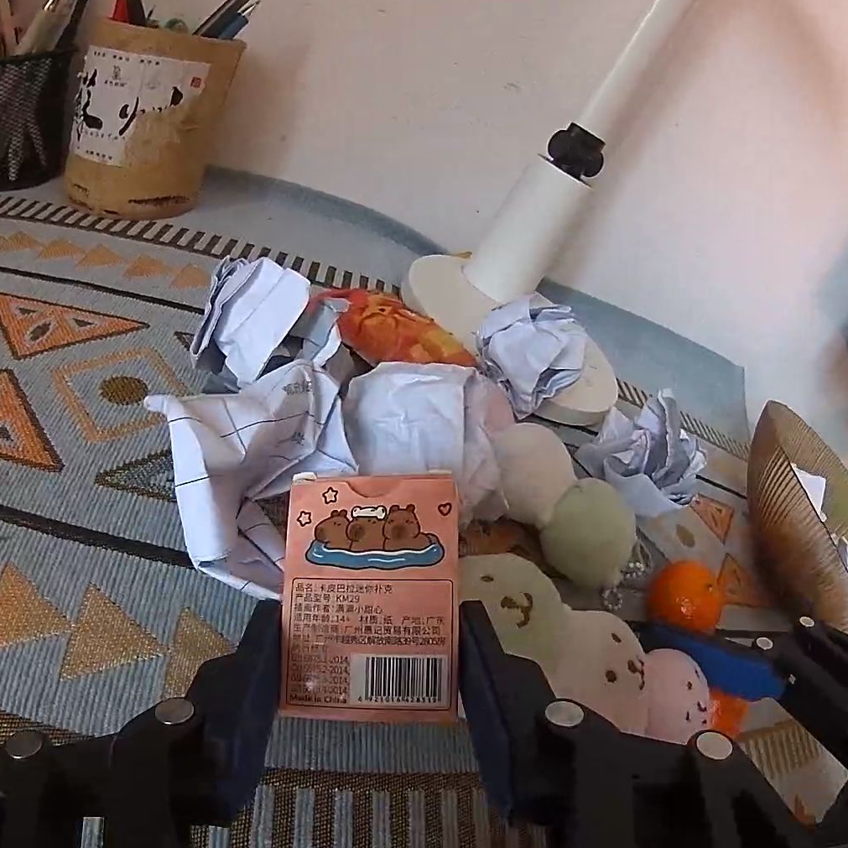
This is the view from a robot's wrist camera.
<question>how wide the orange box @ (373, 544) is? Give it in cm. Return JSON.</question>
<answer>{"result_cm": 3.8}</answer>
